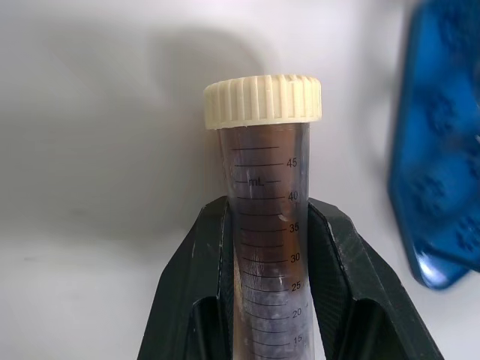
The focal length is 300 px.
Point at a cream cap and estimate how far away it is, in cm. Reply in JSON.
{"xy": [267, 99], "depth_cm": 7.3}
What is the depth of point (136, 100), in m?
0.091
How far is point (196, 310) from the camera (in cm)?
5.9
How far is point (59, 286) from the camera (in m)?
0.095
